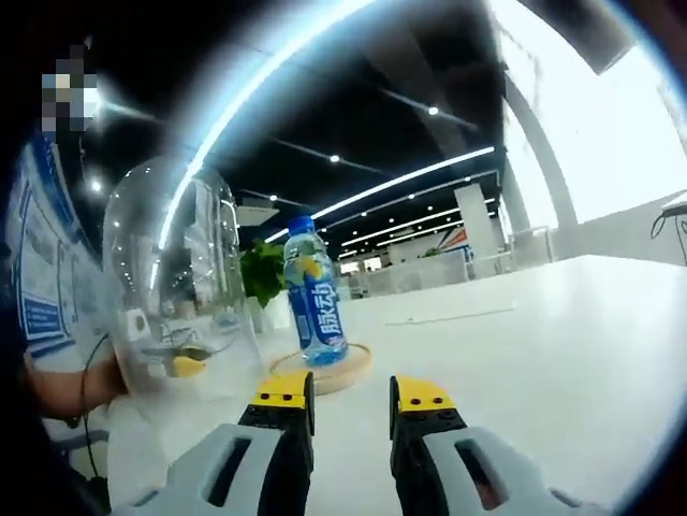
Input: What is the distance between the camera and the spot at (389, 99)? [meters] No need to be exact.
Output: Roughly 2.21 meters.
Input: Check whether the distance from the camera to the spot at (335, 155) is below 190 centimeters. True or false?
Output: false
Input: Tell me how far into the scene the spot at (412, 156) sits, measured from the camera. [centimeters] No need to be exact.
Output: 342 centimeters, roughly.
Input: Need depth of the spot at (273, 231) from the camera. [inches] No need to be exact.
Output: Its depth is about 193 inches.
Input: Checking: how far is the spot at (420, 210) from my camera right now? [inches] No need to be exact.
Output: Somewhere near 197 inches.
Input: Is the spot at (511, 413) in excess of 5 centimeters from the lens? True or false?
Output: true
